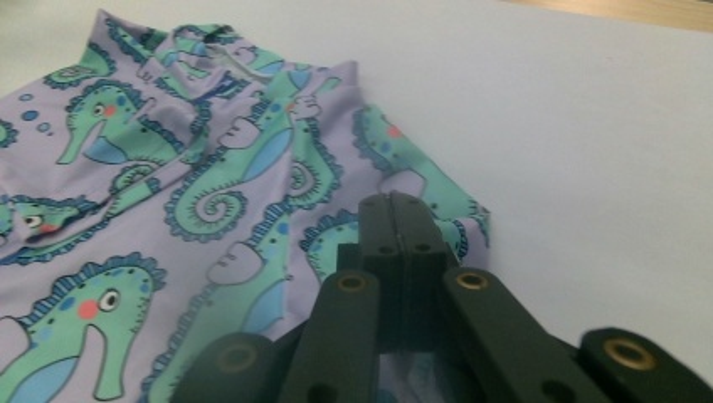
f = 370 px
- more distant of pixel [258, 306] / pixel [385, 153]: Pixel [385, 153].
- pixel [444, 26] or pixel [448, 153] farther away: Pixel [444, 26].
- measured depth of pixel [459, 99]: 23.2 cm.
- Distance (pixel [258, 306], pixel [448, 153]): 12.9 cm.
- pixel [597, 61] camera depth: 24.8 cm.
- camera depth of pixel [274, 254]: 16.4 cm.
